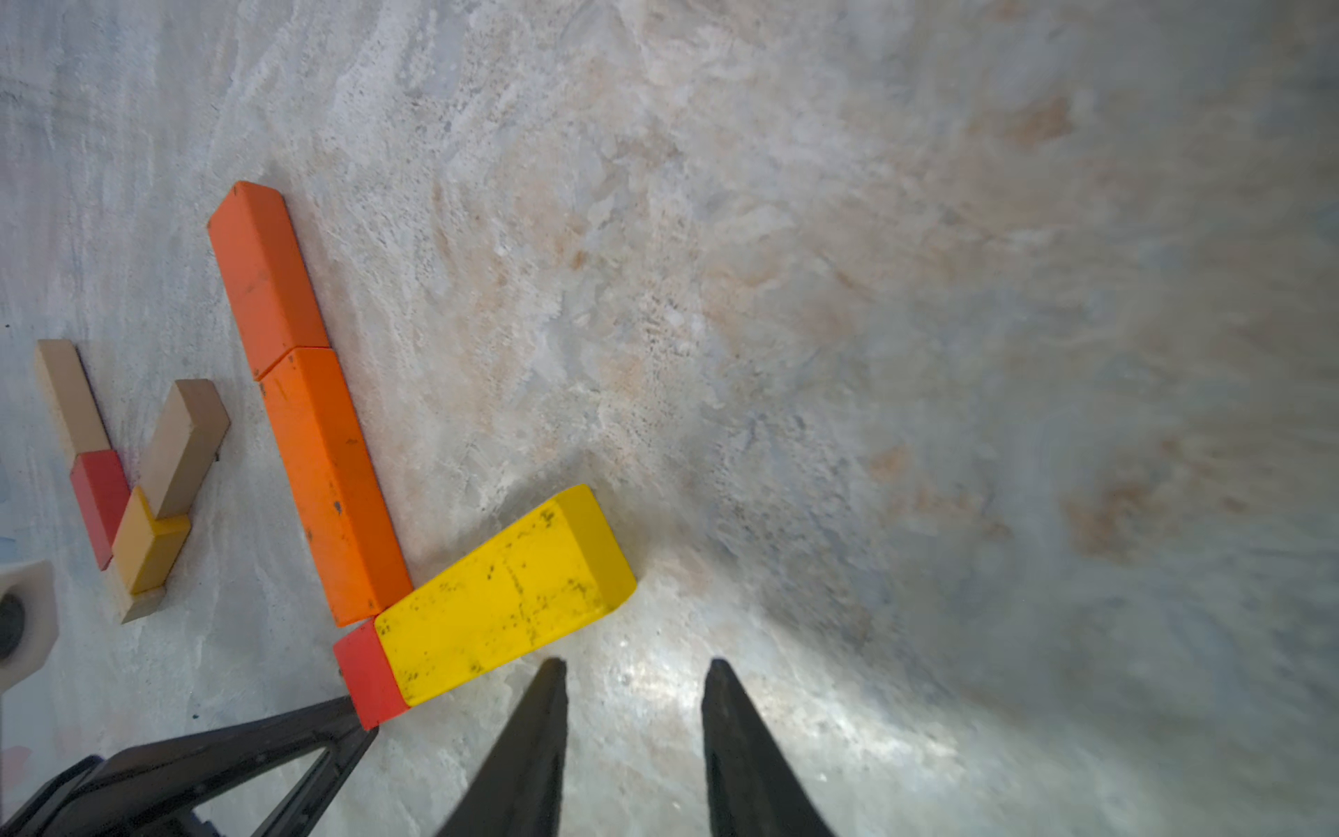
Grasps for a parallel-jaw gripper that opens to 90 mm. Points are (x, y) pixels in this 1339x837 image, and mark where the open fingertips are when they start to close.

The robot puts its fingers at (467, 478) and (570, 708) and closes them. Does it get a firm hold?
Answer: Yes

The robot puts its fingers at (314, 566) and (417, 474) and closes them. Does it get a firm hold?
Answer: Yes

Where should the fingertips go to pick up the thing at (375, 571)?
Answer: [[462, 474], [463, 752]]

